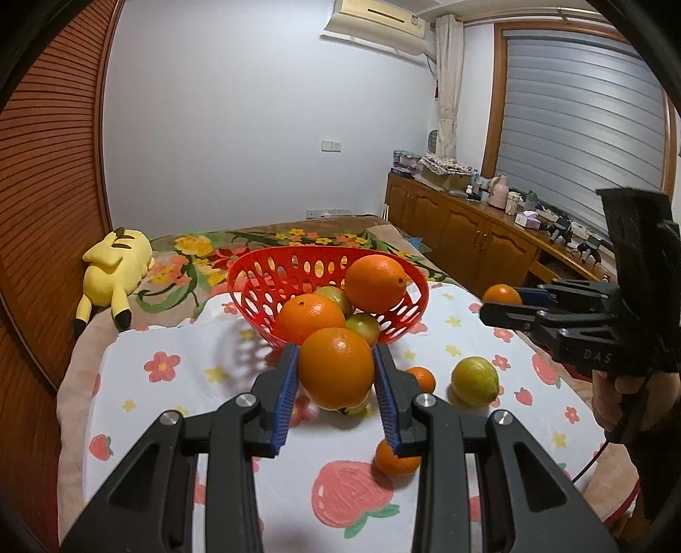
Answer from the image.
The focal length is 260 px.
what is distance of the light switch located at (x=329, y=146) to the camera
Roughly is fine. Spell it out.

One hundred ninety-seven centimetres.

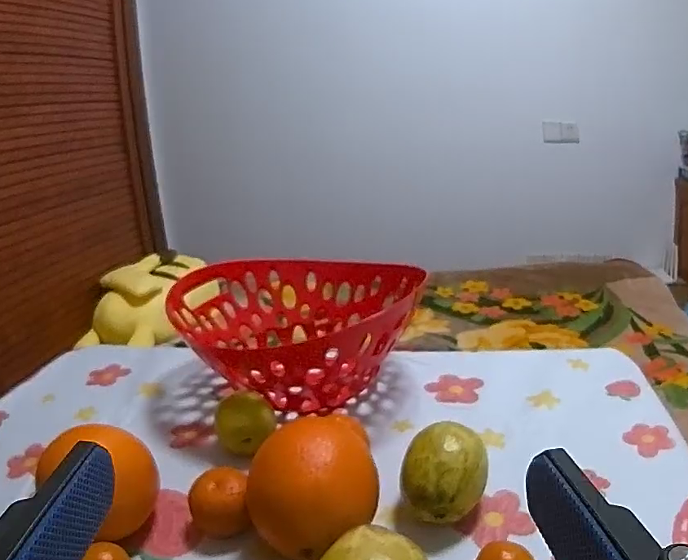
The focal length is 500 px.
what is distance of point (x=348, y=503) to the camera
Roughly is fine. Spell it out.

Twenty-four centimetres.

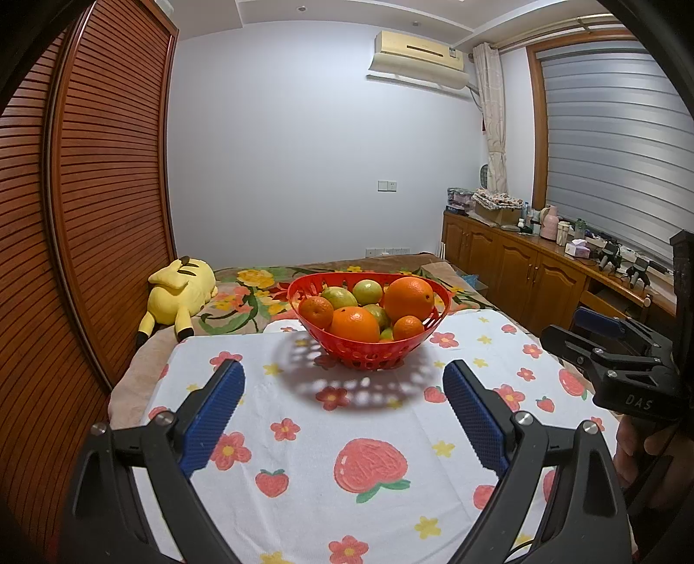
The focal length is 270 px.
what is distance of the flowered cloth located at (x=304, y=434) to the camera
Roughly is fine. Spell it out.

Twenty-eight centimetres.

